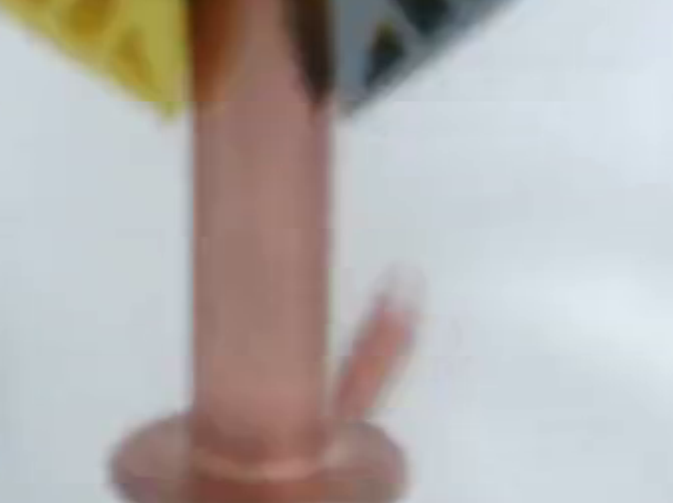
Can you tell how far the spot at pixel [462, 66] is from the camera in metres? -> 0.35
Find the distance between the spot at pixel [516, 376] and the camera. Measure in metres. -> 0.33
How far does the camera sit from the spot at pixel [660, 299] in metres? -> 0.34
